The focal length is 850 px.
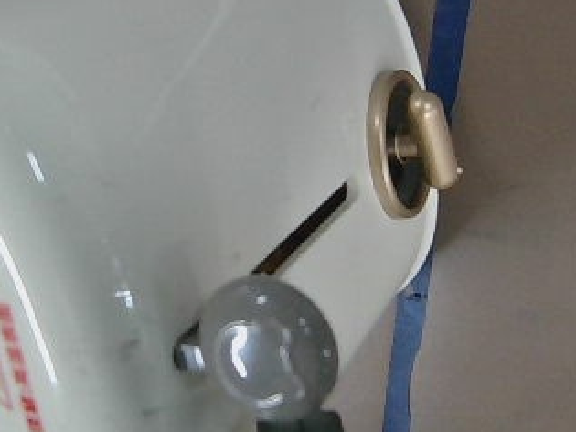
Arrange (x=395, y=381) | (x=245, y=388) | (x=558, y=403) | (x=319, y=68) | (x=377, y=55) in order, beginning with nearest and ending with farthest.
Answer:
(x=245, y=388) < (x=319, y=68) < (x=377, y=55) < (x=558, y=403) < (x=395, y=381)

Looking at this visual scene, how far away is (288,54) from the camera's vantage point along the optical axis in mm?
188

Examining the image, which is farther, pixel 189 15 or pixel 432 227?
pixel 432 227

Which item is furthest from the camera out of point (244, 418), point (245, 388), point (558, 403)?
point (558, 403)

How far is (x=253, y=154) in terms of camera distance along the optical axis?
0.168m

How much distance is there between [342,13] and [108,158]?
0.311 ft

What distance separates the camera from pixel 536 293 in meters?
0.273

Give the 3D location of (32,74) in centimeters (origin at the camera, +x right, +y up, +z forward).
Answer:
(-4.3, 2.4, 14.0)

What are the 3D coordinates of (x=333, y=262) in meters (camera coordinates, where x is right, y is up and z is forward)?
(0.010, -0.010, 0.194)

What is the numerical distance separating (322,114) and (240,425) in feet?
0.239

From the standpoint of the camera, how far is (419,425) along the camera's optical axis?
313mm

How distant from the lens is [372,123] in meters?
0.210

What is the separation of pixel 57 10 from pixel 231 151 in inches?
1.68

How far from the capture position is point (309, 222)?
18.5 cm

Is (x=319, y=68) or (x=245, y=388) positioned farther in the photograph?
(x=319, y=68)

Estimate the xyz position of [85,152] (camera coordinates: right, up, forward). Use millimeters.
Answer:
(-33, 10, 137)

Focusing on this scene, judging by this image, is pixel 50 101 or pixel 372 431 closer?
pixel 50 101

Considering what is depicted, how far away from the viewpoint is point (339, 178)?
19.5 centimetres

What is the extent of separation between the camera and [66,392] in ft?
0.446

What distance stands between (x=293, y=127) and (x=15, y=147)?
0.068 m

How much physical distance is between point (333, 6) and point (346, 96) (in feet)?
0.083

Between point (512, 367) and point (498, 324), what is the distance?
0.051 feet

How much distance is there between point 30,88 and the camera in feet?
0.452
